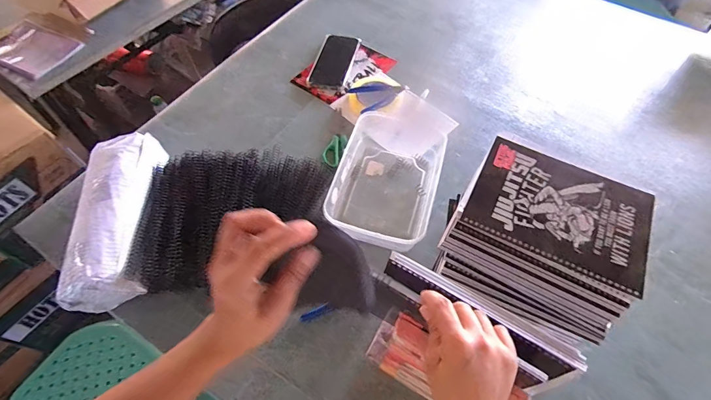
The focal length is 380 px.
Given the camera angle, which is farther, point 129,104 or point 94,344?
point 129,104

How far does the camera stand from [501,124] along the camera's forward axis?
74.6 centimetres

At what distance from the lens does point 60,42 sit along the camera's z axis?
1169mm

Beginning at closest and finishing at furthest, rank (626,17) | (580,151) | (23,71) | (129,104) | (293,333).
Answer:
(293,333) → (580,151) → (626,17) → (23,71) → (129,104)

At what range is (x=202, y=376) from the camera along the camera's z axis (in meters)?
0.330

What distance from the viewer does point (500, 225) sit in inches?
17.05

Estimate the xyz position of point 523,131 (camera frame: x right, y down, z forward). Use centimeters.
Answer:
(32.8, -13.5, 73.8)

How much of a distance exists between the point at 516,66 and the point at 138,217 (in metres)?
0.820

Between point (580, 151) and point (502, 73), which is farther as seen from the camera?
point (502, 73)

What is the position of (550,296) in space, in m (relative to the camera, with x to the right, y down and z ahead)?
(0.230, 0.114, 0.445)

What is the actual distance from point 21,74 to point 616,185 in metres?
1.503

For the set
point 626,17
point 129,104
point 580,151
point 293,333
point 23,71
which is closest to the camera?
point 293,333

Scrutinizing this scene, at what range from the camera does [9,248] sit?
1.015 meters

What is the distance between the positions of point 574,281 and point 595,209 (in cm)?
9.2

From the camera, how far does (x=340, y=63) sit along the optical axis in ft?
2.725

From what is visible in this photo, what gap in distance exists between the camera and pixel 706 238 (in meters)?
0.619

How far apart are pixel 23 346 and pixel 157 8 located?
1.179 metres

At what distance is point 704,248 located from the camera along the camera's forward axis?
2.004ft

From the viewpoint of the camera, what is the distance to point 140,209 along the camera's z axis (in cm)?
55.9

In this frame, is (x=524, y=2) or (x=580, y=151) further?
(x=524, y=2)

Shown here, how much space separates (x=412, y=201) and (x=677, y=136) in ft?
1.932

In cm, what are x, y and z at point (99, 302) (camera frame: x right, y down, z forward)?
(-35.4, 14.2, 52.2)

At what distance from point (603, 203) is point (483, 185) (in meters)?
0.141
